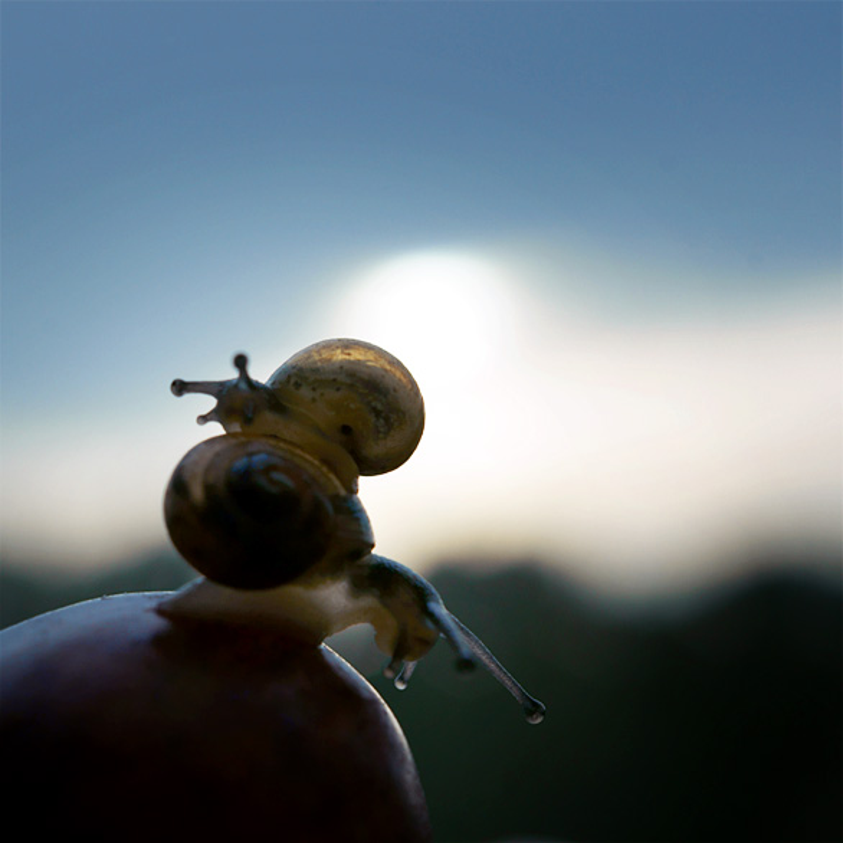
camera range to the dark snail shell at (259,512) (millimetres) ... 97
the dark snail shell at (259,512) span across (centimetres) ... 1.4
